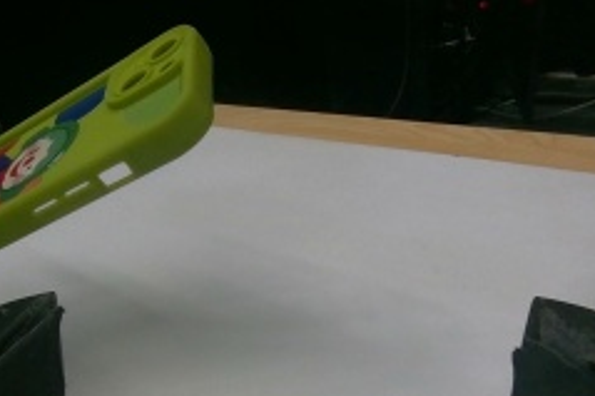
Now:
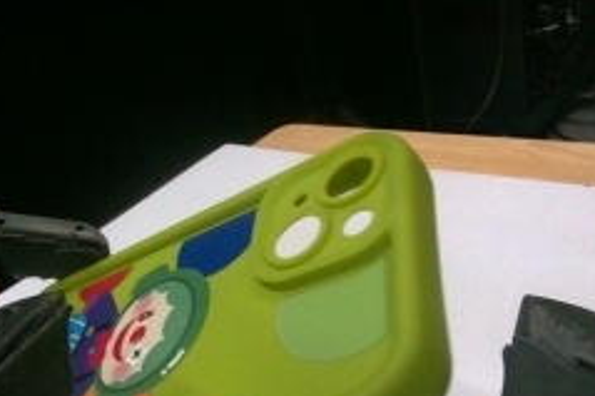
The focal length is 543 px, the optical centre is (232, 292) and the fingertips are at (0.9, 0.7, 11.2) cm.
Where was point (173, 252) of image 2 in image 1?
[51, 120]
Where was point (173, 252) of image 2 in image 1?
[51, 120]
